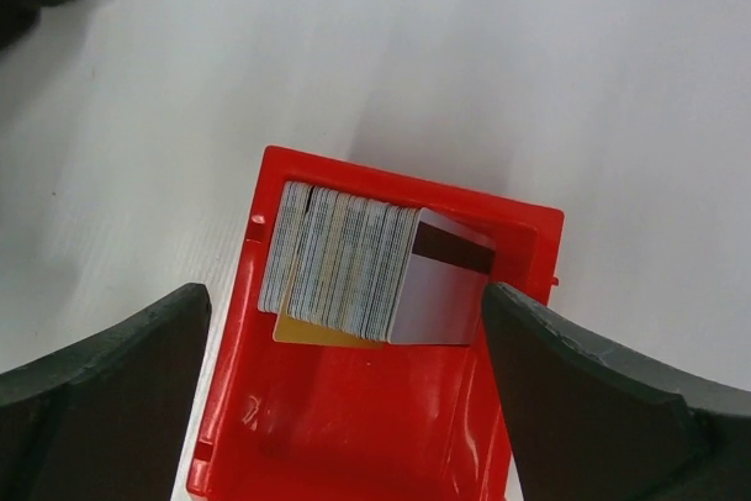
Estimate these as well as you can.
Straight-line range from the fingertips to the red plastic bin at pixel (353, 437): 16.0 centimeters.
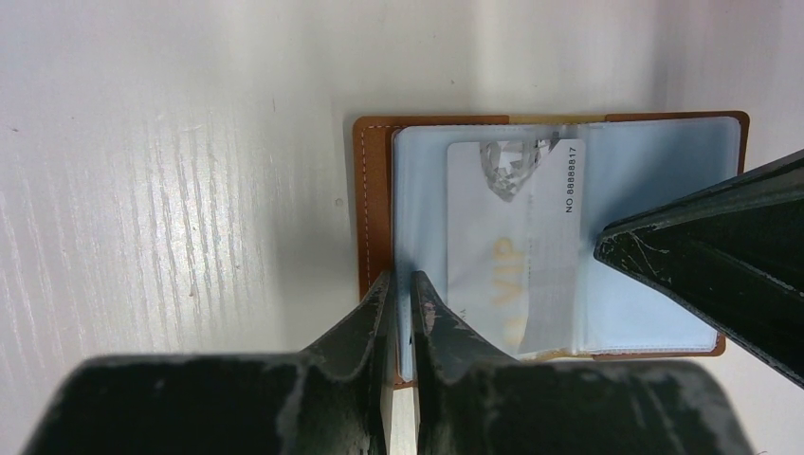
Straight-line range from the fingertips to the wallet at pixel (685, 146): 11.8 centimeters.
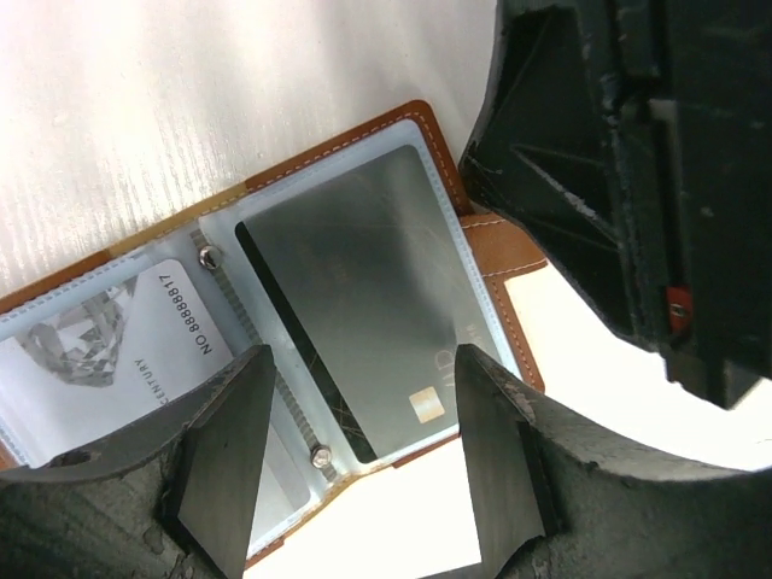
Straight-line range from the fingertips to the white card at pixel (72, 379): 8.2 centimeters.
